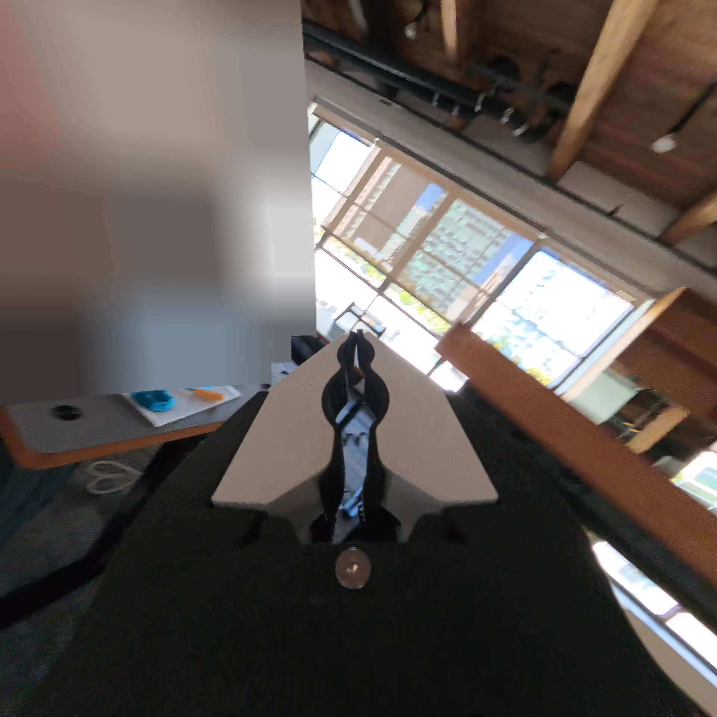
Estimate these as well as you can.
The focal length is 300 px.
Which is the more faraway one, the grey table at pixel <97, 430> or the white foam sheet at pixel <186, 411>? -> white foam sheet
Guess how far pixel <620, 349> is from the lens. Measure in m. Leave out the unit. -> 2.73
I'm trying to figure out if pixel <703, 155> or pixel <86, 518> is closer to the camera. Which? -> pixel <86, 518>
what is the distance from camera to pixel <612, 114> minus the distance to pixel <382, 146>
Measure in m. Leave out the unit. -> -1.45
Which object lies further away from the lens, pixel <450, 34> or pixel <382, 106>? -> pixel <382, 106>
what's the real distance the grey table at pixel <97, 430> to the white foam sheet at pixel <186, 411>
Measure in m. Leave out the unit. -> 0.17
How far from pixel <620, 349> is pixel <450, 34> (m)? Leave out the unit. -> 3.08
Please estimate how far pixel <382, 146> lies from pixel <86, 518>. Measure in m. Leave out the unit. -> 4.59
